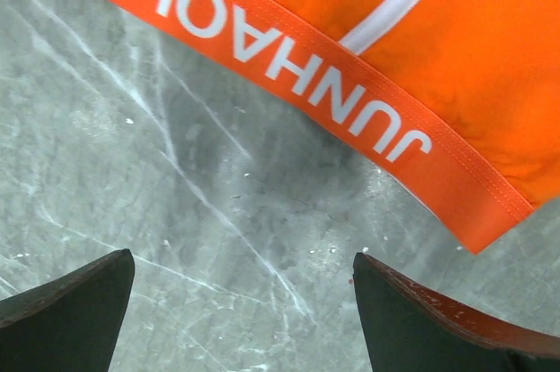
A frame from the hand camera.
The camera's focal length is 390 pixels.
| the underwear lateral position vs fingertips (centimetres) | 9.0 right |
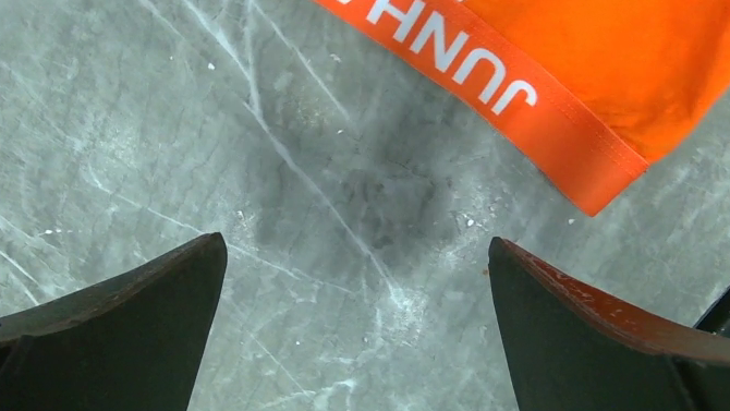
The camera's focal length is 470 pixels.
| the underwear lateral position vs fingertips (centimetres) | 8.8 right |
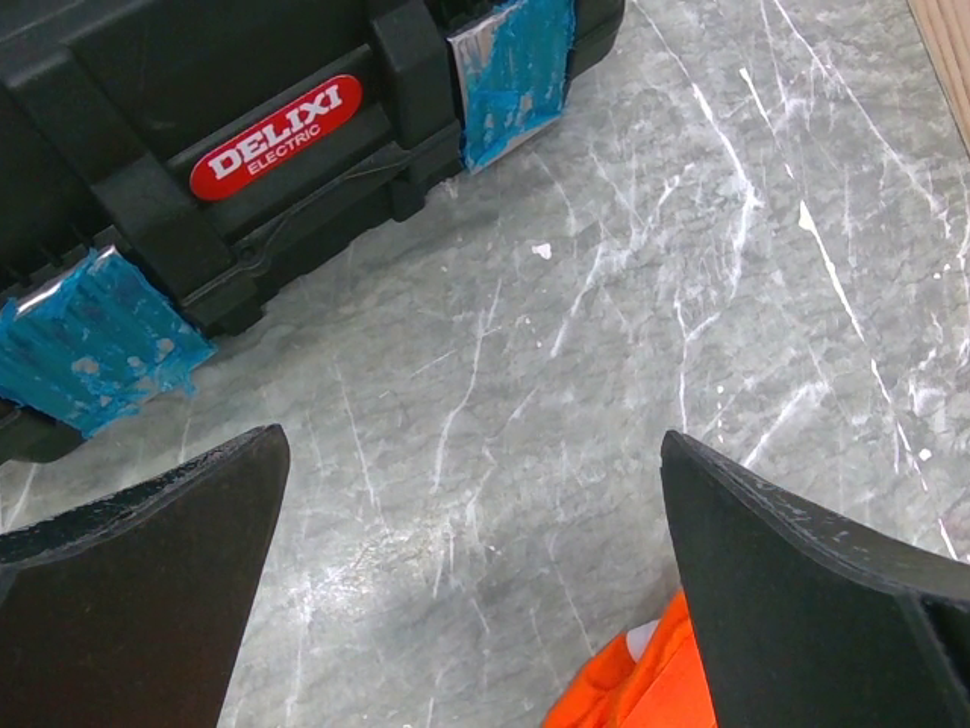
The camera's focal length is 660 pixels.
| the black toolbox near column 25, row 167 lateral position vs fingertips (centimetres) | 14.1 left |
